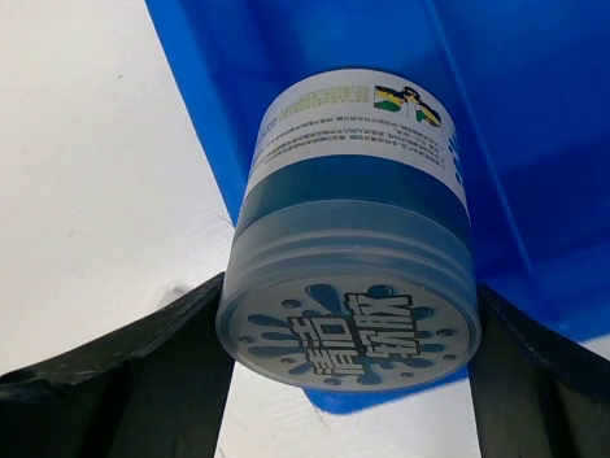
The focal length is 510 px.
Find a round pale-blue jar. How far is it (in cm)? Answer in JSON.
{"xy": [353, 241], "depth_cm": 10.4}
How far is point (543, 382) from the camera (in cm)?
7.9
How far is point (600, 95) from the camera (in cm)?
23.3
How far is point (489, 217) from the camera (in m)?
0.25
